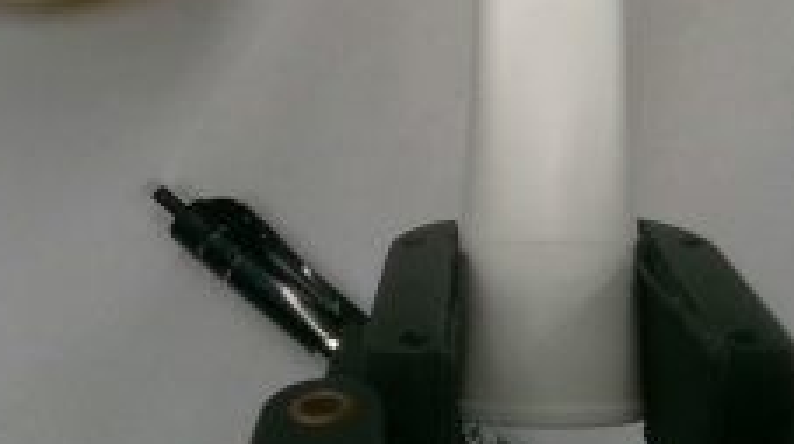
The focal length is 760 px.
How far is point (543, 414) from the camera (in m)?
0.077
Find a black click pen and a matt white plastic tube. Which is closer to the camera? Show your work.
Black click pen: pixel (218, 228), depth ≈ 16.6 cm
Matt white plastic tube: pixel (547, 215), depth ≈ 7.9 cm
Compare the depths: 7.9 < 16.6
Answer: matt white plastic tube
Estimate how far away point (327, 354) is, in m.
0.165
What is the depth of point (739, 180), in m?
0.185
